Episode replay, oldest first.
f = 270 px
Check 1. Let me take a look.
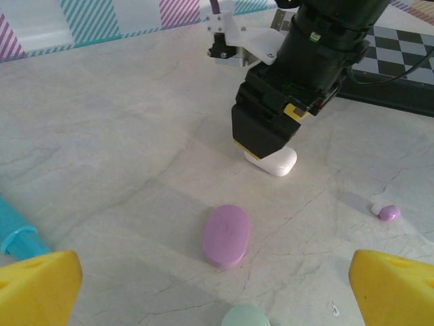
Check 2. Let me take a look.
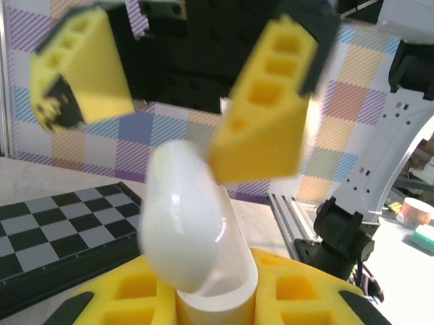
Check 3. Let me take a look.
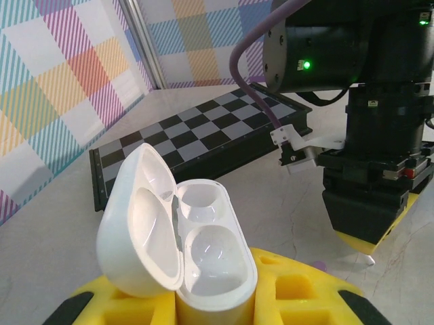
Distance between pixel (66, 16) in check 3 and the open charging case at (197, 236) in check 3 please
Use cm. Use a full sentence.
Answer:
In the real scene, pixel (66, 16) in check 3 and the open charging case at (197, 236) in check 3 are separated by 67.7 cm, point to point.
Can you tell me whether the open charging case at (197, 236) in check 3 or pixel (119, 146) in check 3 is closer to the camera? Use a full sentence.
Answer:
Between the open charging case at (197, 236) in check 3 and pixel (119, 146) in check 3, the lens is nearest to the open charging case at (197, 236) in check 3.
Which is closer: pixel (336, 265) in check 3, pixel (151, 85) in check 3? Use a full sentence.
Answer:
Of pixel (336, 265) in check 3 and pixel (151, 85) in check 3, the camera is closer to pixel (336, 265) in check 3.
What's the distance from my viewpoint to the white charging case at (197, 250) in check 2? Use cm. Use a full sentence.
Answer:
By my estimate, the white charging case at (197, 250) in check 2 is 5.2 cm from the camera.
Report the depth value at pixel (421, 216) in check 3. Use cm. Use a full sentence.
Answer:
The distance from the camera to pixel (421, 216) in check 3 is 28.3 cm.
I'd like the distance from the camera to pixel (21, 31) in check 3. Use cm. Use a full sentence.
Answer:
Along the camera's viewing axis, pixel (21, 31) in check 3 is 49.3 cm out.
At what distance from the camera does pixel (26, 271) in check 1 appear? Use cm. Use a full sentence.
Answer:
Pixel (26, 271) in check 1 is at a depth of 7.4 cm.
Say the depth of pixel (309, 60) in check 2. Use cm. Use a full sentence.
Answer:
Pixel (309, 60) in check 2 appears at a camera distance of 8.6 cm.
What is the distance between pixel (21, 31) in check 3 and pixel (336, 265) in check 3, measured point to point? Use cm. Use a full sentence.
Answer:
A straight line from pixel (21, 31) in check 3 to pixel (336, 265) in check 3 would be 63.6 cm long.
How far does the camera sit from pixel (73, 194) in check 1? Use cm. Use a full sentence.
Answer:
The distance from the camera to pixel (73, 194) in check 1 is 29.4 cm.
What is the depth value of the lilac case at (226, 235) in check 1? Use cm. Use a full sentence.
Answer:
The camera depth at the lilac case at (226, 235) in check 1 is 24.8 cm.
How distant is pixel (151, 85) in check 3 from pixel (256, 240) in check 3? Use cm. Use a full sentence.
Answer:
Pixel (256, 240) in check 3 and pixel (151, 85) in check 3 sit about 67.6 cm from each other.
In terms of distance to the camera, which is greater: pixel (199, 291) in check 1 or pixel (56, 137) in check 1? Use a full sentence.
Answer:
Of pixel (199, 291) in check 1 and pixel (56, 137) in check 1, the camera is farther from pixel (56, 137) in check 1.
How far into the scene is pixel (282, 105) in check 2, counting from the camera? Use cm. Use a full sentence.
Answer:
The picture puts pixel (282, 105) in check 2 at a depth of 8.0 cm.
